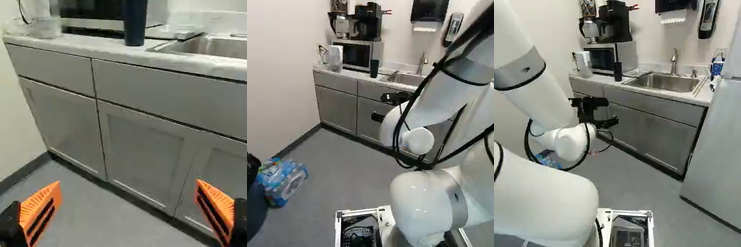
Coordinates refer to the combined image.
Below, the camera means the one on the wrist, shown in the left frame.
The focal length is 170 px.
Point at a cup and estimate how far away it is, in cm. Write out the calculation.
Position in the image: (136, 14)
Edges: (122, 13), (146, 15)
Span in pixels = √((146 - 122)² + (15 - 13)²) = 24 px
Physical span ≈ 7.7 cm
Distance = focal length · physical span / span in pixels = 170 · 7.7 / 24 = 54.5 cm
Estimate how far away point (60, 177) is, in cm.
124.9
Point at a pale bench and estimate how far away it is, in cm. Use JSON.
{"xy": [89, 46], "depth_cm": 61.6}
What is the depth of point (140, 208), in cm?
105.2
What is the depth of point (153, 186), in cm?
86.9
